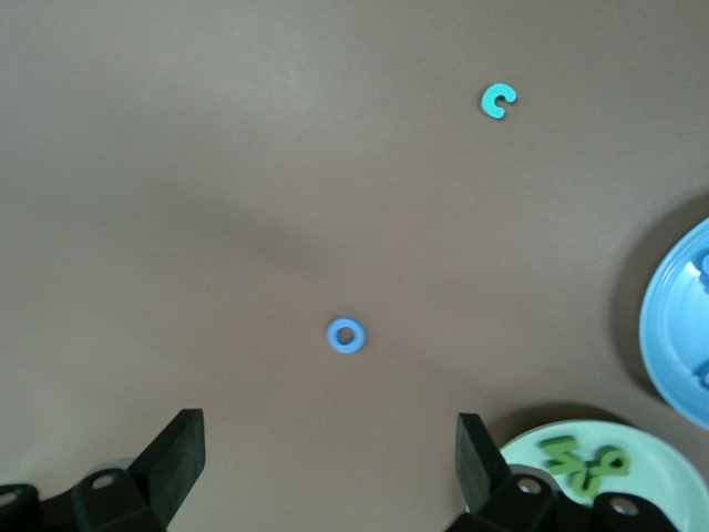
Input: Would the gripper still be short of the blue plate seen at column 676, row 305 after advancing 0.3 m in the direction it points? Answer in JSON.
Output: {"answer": false}
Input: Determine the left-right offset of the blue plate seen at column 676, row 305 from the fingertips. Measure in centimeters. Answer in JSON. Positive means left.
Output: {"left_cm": -26.4}
